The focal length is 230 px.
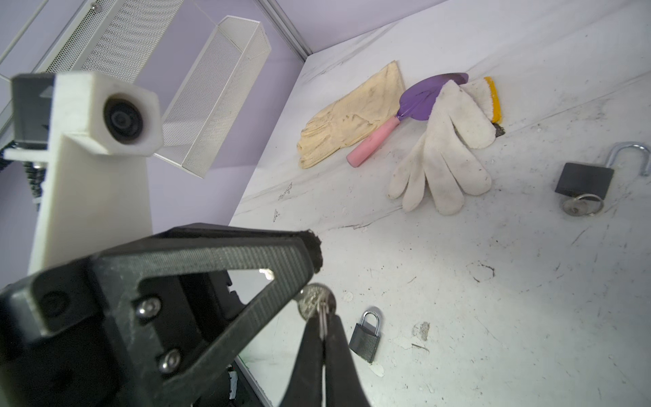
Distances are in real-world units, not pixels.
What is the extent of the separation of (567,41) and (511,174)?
17.5 centimetres

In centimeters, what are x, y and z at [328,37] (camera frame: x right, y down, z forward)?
(1.9, -43.1, 65.9)

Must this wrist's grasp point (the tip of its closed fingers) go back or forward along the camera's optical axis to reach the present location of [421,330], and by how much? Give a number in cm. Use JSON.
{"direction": "forward", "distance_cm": 15.9}

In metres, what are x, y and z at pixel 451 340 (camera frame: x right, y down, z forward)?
(0.133, 0.138, 0.234)

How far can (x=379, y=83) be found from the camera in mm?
444

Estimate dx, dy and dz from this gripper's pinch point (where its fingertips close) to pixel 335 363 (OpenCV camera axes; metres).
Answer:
(0.005, -0.004, -0.026)

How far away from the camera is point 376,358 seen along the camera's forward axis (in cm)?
27.0

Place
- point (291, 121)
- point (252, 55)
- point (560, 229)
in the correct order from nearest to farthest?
point (560, 229)
point (252, 55)
point (291, 121)

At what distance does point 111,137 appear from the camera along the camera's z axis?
0.335 ft

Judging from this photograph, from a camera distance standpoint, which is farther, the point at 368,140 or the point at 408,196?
the point at 368,140

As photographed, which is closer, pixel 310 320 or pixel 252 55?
pixel 310 320

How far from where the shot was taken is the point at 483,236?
0.828 ft

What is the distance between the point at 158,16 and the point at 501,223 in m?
0.599

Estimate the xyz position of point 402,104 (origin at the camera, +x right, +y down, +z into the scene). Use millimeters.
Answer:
(128, -136, 359)

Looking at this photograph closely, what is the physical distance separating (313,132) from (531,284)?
419mm

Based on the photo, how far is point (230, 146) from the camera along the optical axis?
62.7cm

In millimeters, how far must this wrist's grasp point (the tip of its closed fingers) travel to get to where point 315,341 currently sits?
19

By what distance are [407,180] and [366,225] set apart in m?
0.086

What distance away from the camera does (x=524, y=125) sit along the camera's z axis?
0.885 ft

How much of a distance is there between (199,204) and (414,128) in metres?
0.531

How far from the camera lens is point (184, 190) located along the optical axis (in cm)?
56.6

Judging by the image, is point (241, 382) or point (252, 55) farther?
point (252, 55)

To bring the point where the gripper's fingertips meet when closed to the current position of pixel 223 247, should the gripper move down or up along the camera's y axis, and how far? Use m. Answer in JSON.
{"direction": "up", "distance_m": 0.032}

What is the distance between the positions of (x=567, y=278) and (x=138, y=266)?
31.2cm

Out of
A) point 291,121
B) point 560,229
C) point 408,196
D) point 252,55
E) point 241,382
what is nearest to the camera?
point 560,229

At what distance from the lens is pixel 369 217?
35.0 cm

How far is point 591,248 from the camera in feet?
0.658
